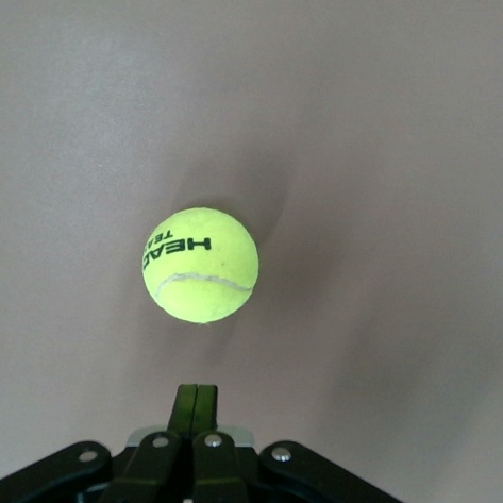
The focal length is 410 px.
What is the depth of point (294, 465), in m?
0.10
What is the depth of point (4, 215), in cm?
25.0
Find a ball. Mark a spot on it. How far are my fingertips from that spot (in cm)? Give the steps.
Where the fingertips would meet: pixel (196, 408), depth ≈ 16.4 cm
Ball: pixel (201, 261), depth ≈ 21.4 cm
Forward = object depth - fingertip depth = 21.4 - 16.4 = 5.0 cm
Right of the fingertips ≈ 0.0 cm
Down from the fingertips ≈ -5.8 cm
Straight-line distance = sqrt(forward^2 + right^2 + down^2) = sqrt(5.0^2 + 0.0^2 + (-5.8)^2) = 7.7 cm
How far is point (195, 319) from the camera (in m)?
0.23
